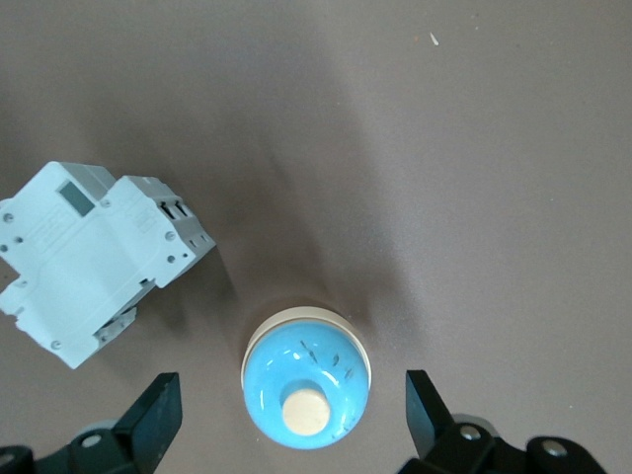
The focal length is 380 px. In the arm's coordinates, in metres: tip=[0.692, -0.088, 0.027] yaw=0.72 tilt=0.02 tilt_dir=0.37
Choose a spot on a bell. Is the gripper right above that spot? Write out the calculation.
Bell: at (307, 379)
Where the gripper would land: (293, 377)
Offset right in the image ≈ 0.006 m
Offset up in the image ≈ 0.001 m
Image right, in the arm's axes = (cos(yaw), sin(yaw)) = (cos(0.72), sin(0.72)) = (0.752, 0.659)
Image up, in the arm's axes = (-sin(yaw), cos(yaw)) = (-0.659, 0.752)
Move = offset right · image right + offset up · image up = 0.006 · (0.752, 0.659) + 0.001 · (-0.659, 0.752) = (0.004, 0.005) m
New position = tip + move = (0.692, -0.088) + (0.004, 0.005) = (0.696, -0.083) m
Distance to move = √(0.004² + 0.005²) = 0.006 m
Lined up (within 0.02 m)? 0.006 < 0.02, so yes
